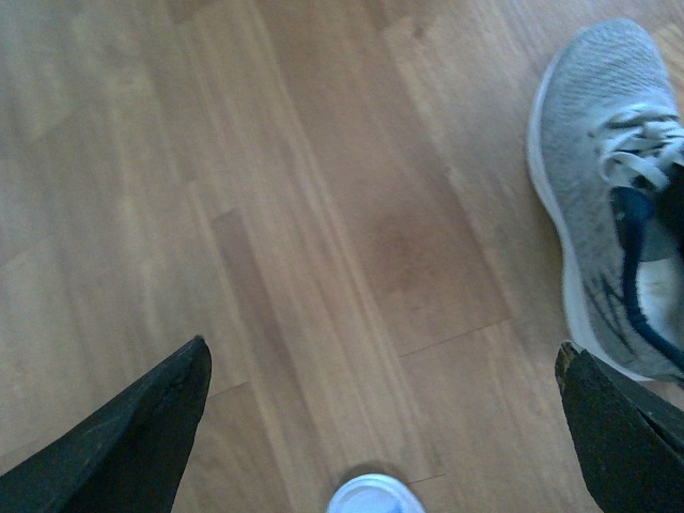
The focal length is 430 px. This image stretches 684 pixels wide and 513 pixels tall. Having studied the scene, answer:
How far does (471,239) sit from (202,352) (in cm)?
30.6

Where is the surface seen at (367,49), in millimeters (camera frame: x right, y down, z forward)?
(24, -200, 399)

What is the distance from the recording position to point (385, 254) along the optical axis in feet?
1.275

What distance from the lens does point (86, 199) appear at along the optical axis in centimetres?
50.7

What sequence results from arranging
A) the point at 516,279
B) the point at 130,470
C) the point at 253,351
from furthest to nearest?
the point at 253,351, the point at 516,279, the point at 130,470

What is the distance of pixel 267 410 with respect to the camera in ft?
1.367

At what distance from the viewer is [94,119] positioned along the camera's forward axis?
0.507m

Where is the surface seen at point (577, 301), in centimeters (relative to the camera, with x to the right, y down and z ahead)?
(16.8, 2.8, 30.1)

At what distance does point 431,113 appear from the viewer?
1.245 ft

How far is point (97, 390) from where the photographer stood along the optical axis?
0.491 m

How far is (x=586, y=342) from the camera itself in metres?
0.301

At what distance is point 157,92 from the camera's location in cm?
47.6

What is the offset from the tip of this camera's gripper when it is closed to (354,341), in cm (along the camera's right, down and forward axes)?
(0.3, 5.1, 28.9)

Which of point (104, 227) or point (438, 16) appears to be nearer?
point (438, 16)

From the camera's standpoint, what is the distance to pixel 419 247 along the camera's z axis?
0.378 m

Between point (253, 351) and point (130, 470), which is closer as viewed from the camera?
point (130, 470)

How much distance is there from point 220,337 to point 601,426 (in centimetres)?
40.0

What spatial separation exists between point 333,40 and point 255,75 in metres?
0.088

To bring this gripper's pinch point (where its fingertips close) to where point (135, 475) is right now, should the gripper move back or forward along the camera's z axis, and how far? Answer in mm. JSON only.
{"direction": "back", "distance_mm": 31}

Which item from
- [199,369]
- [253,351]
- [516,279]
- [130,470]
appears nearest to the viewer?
[130,470]

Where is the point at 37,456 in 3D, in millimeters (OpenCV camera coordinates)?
(-44, 28, 62)

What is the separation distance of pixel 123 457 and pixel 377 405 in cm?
33.5

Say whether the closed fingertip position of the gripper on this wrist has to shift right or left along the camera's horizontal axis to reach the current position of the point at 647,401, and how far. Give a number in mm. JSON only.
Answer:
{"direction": "right", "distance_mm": 46}

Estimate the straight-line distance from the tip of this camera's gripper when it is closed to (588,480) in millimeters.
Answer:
51

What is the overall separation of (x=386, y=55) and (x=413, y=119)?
0.222 ft

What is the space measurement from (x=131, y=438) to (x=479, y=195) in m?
0.342
